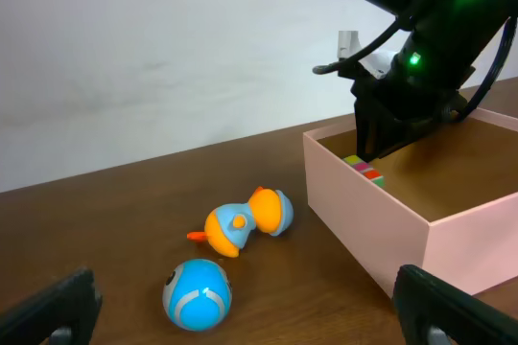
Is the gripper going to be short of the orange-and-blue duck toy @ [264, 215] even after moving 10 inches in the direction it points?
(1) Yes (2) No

(2)

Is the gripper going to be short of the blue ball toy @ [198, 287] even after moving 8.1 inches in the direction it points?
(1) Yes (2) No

(2)

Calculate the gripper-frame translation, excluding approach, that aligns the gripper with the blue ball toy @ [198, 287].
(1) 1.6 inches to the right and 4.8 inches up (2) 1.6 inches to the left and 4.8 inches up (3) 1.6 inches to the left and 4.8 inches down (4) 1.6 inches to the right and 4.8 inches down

(3)

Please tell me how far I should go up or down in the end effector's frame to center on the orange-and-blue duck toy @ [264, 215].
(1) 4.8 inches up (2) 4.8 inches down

(2)

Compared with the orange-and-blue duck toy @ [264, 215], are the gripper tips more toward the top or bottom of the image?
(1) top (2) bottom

(2)

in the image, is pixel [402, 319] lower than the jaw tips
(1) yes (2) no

(1)

